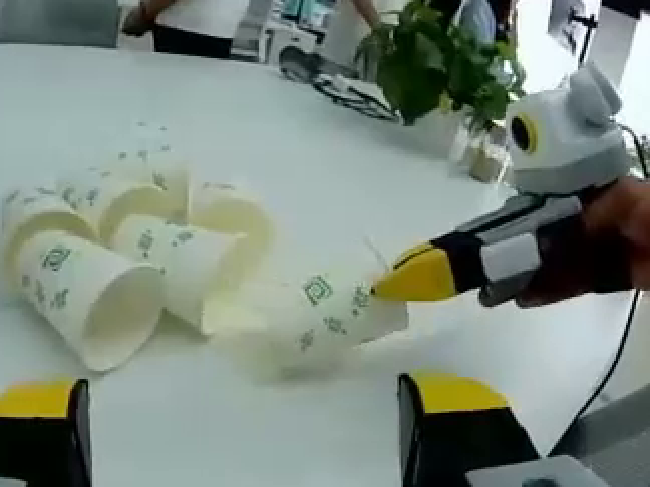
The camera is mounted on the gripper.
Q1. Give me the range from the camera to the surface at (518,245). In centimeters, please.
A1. 23.6 cm

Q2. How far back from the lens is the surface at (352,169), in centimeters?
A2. 66.3 cm

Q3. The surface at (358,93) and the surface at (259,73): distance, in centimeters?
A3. 30.0 cm

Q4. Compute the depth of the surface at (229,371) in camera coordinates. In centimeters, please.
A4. 27.8 cm

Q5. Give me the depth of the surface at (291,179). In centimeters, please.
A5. 56.1 cm

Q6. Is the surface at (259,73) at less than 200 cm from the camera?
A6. Yep

